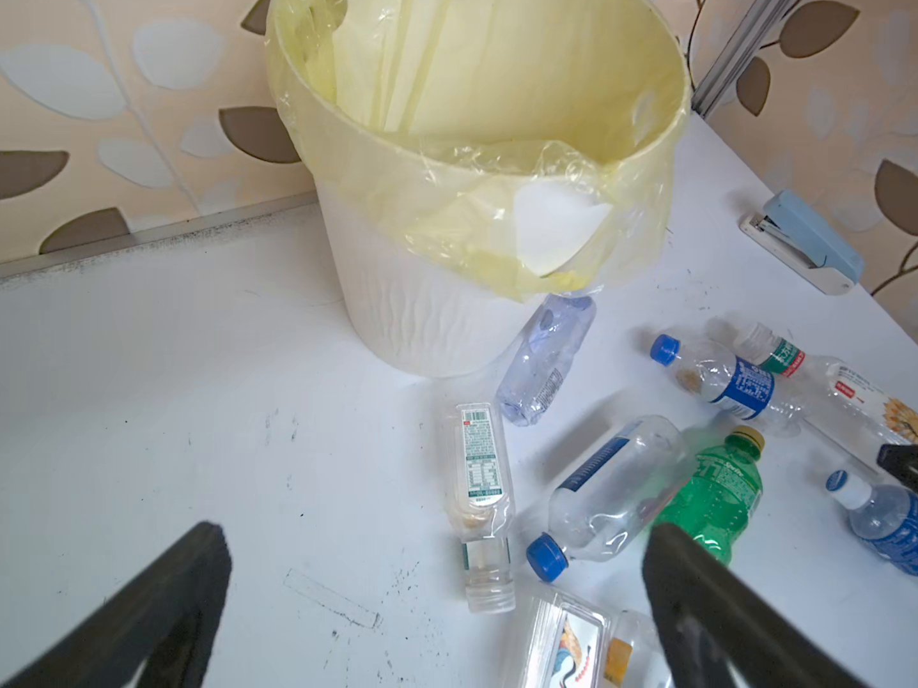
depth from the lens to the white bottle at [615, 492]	37.2cm
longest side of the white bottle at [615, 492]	17.9cm
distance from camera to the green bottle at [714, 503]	38.4cm
